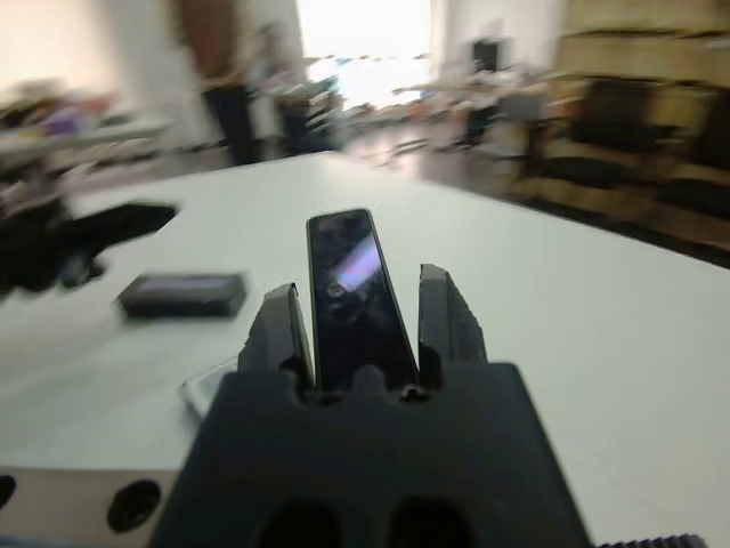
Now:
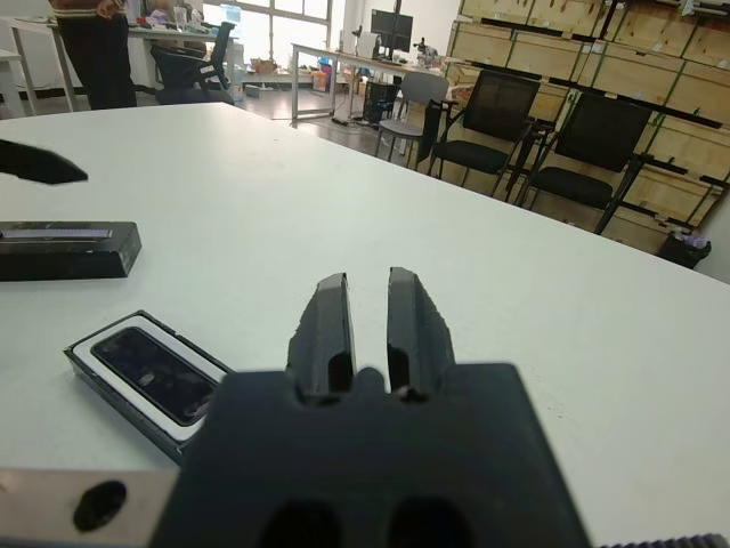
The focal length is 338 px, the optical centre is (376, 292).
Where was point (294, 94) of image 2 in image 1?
[397, 128]
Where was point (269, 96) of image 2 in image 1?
[376, 132]
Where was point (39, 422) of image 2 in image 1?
[155, 444]
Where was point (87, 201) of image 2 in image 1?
[212, 252]
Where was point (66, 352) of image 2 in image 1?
[179, 388]
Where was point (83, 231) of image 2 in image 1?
[204, 282]
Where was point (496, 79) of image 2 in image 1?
[607, 88]
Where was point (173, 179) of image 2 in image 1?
[278, 230]
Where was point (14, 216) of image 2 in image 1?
[159, 266]
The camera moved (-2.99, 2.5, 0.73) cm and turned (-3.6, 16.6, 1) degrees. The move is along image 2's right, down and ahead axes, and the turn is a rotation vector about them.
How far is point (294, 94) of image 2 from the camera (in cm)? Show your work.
Same point in image 1: (397, 128)
Lens distortion: small
With the camera's turn undone = (397, 128) rotated by (3.6, -16.6, -1) degrees = (293, 97)
Disparity in y = 97 - 94 = 3 px, too small to triangulate
Depth by eye: about 317.0 cm
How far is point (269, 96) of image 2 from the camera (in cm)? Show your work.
Same point in image 1: (376, 132)
Lens distortion: small
With the camera's turn undone = (376, 132) rotated by (3.6, -16.6, -1) degrees = (270, 98)
Disparity in y = 98 - 96 = 2 px, too small to triangulate
Depth by eye: about 362.4 cm
